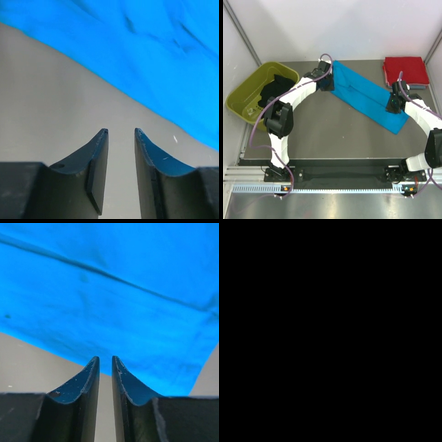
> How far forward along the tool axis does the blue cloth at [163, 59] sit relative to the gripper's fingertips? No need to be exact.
0.12 m
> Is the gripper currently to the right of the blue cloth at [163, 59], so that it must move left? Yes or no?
no
